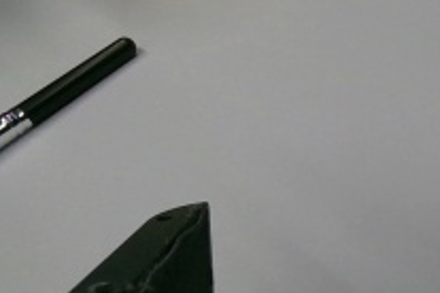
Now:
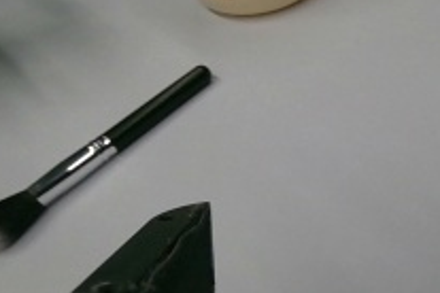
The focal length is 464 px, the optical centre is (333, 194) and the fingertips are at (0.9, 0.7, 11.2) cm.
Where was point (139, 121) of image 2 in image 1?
[57, 94]
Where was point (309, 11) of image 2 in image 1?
out of view
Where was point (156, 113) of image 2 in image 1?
[75, 86]
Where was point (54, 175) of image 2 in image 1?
out of view
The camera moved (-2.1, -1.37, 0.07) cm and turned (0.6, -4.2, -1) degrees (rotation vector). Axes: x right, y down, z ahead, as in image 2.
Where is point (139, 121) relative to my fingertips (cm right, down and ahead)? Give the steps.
Same point in image 1: (57, 94)
Lens distortion: small
With the camera's turn undone = (57, 94) rotated by (-0.6, 4.2, 1) degrees = (103, 99)
Parallax in x = 103 - 139 = -36 px
Pixels from centre = 103 - 333 = -230 px
Depth = (focal length · move right - pixels from centre · move ahead) / parallax = (464 · (-2.1) - (-230) · 0.07) / (-36) = (-974.4 - (-16.1)) / (-36) = -958.3 / (-36) = 26.6 cm
Right of the camera = (x - centre x) · depth / focal length = (139 - 333) · 26.6 / 464 = -11.1 cm
Down from the camera = (y - centre y) · depth / focal length = (121 - 194) · 26.6 / 464 = -4.2 cm
From the fingertips = (right, down, depth) - fingertips = (-11.1, -4.2, 26.6) - (0.9, 0.7, 11.2) = (-12.0, -4.9, 15.4) cm
Between the fingers? no
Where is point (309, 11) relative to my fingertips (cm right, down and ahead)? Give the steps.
Same point in image 1: out of view, so can't triangulate
Depth ≈ 32.0 cm
Right of the camera = (x - centre x) · depth / focal length = (309 - 333) · 32.0 / 464 = -1.7 cm
Down from the camera = (y - centre y) · depth / focal length = (11 - 194) · 32.0 / 464 = -12.6 cm
From the fingertips = (right, down, depth) - fingertips = (-1.7, -12.6, 32.0) - (0.9, 0.7, 11.2) = (-2.6, -13.3, 20.8) cm
Between the fingers? no
